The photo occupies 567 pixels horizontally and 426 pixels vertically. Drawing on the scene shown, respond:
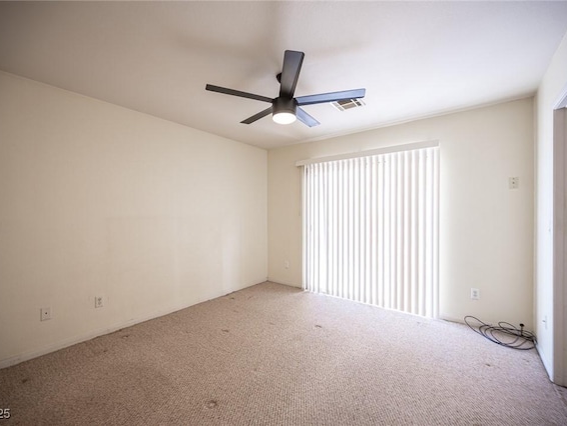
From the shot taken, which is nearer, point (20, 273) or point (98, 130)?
point (20, 273)

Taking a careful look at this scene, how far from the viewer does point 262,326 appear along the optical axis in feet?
9.58

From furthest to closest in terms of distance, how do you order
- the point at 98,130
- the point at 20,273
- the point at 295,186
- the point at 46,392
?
1. the point at 295,186
2. the point at 98,130
3. the point at 20,273
4. the point at 46,392

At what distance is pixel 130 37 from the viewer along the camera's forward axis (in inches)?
67.0

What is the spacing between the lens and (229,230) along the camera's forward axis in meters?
4.14

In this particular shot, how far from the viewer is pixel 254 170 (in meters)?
4.59

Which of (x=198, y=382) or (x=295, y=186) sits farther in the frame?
(x=295, y=186)

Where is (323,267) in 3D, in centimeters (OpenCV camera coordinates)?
(65, 90, 415)

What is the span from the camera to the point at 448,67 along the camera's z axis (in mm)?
2154

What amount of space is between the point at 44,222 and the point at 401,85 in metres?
3.66

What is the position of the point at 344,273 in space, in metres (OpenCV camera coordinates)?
(0.94, 0.94, 3.91)

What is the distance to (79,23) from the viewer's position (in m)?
1.57

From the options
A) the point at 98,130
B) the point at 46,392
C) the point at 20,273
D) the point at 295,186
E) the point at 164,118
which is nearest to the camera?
the point at 46,392

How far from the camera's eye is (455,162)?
310 centimetres

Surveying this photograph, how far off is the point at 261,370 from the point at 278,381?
197 mm

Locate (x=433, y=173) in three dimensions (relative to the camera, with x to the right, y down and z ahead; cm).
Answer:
(187, -49, 319)

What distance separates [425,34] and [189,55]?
67.3 inches

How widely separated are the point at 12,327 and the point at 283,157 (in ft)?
13.2

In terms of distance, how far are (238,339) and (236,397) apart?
2.72 ft

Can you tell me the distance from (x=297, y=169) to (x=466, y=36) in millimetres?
2891

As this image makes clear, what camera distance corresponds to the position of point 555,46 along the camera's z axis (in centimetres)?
190

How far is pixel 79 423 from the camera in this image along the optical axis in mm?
1537

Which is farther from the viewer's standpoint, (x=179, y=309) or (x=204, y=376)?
(x=179, y=309)
